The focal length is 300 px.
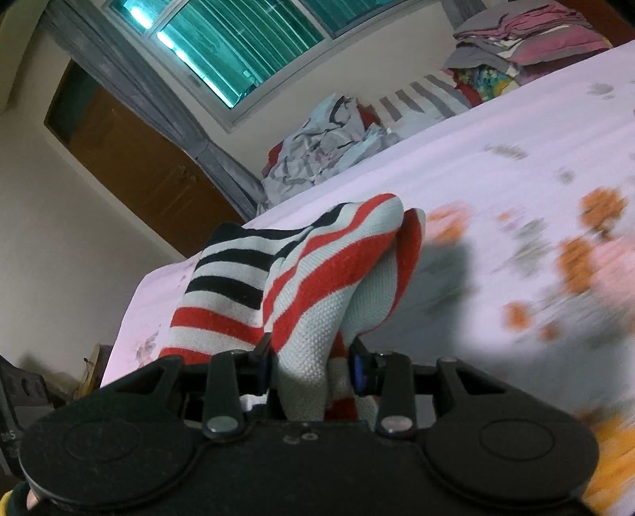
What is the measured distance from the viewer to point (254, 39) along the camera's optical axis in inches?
57.43

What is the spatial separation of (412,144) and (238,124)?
1620 mm

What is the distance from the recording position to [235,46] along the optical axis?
58.83 inches

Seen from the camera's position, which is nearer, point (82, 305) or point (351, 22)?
point (351, 22)

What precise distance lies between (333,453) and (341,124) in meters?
1.386

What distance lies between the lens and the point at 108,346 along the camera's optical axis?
172.9 centimetres

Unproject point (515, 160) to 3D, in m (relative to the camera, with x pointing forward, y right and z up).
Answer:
(0.260, 0.227, 0.125)

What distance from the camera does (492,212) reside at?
24.8 centimetres

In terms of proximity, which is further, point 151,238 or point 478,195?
point 151,238

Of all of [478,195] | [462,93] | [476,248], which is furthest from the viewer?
[462,93]

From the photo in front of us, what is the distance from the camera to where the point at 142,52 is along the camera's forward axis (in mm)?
1292

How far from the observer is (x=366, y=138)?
112.0 centimetres

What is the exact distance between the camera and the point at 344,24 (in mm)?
1265

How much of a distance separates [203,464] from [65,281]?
7.863 ft

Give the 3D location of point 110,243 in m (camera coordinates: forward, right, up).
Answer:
(2.035, -1.690, 0.230)

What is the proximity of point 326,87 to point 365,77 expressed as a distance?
24.1 centimetres

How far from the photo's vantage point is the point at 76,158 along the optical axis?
71.56 inches

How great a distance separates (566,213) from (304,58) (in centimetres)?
171.9

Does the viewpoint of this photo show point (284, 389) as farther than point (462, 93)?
No

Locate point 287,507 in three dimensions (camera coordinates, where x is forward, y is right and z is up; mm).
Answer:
(36, -4, -38)

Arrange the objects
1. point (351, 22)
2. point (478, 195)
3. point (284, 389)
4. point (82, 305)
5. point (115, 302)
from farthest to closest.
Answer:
point (115, 302) → point (82, 305) → point (351, 22) → point (478, 195) → point (284, 389)

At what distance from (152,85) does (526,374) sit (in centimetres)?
209.2

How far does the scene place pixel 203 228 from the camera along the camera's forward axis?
2272 mm
